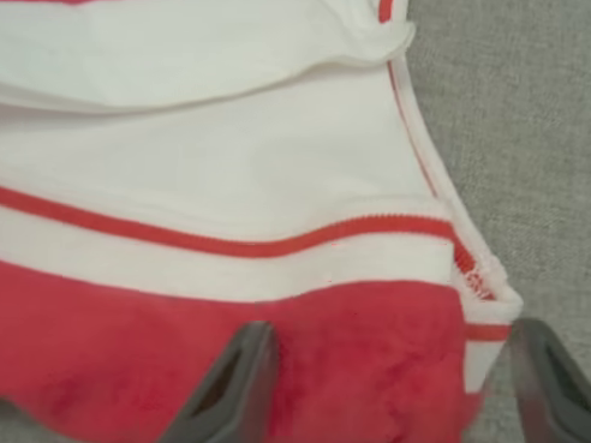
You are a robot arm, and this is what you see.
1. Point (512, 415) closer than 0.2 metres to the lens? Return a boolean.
true
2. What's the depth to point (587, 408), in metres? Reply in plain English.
The camera is separated from point (587, 408) by 0.078 metres.
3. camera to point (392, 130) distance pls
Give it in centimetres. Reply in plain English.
In camera coordinates, point (392, 130) has a depth of 14.8 centimetres.
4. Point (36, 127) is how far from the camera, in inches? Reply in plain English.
The estimated depth of point (36, 127) from the camera is 5.9 inches.
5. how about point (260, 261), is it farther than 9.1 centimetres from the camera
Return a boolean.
true
